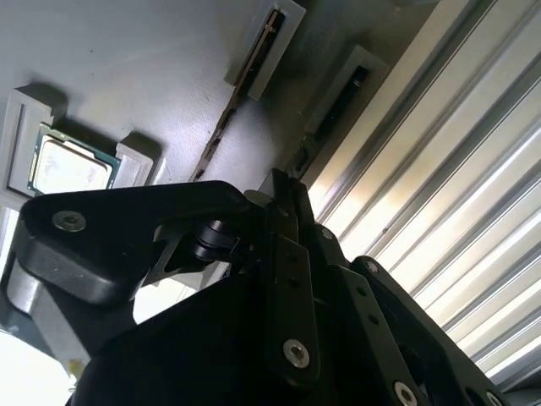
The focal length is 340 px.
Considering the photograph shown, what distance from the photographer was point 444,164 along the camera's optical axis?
0.166 m

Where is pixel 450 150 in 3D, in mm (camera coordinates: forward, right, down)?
(163, 88, -25)

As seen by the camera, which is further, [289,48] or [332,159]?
[332,159]

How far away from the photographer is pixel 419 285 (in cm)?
20.3

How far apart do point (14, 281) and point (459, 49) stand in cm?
17.3

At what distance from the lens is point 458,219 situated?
181 mm

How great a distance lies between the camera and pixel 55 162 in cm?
15.3

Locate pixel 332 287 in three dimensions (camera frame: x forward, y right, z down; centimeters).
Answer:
(9.3, 1.7, 2.4)

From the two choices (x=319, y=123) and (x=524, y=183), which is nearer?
(x=319, y=123)

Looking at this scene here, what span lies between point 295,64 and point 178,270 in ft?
0.321

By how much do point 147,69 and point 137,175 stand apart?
48mm

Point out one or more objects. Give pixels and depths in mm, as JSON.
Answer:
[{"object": "ram", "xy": [240, 92], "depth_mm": 143}]

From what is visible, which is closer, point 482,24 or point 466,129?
point 482,24

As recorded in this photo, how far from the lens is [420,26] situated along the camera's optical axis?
0.136 meters

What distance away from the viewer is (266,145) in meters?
0.159

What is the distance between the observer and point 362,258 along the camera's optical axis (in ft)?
0.382

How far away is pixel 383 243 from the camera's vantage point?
0.621ft

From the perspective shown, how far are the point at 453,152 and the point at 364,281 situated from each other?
10.2 centimetres
